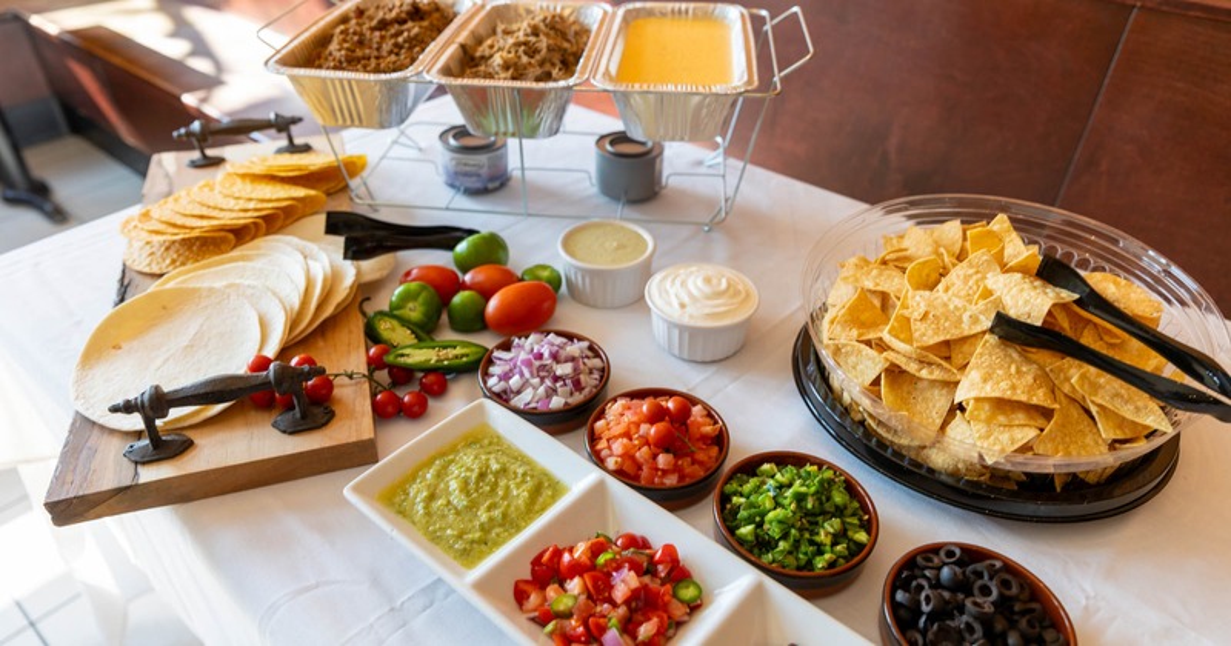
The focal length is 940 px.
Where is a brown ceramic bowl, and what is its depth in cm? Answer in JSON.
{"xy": [796, 576], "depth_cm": 61.9}
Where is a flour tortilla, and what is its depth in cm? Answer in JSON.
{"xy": [163, 349], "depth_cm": 79.3}
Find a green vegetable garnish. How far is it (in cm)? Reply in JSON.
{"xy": [794, 517], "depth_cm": 64.4}
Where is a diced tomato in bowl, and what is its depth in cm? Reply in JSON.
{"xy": [659, 443], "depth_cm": 70.3}
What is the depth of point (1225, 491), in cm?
72.4
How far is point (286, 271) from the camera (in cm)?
87.5
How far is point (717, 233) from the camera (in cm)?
106.8
